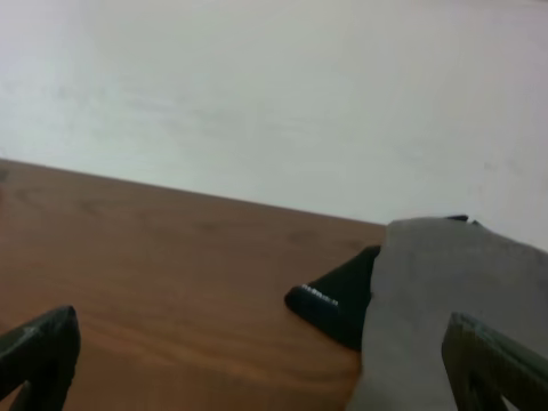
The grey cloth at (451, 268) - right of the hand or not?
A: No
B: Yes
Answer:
B
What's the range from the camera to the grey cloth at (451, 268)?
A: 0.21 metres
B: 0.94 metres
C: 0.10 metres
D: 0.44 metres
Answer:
D
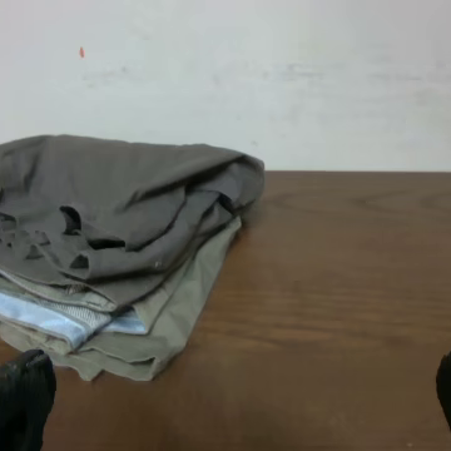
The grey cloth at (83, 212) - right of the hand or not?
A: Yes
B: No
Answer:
B
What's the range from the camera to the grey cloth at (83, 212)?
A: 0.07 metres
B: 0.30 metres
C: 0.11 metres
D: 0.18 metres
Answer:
B
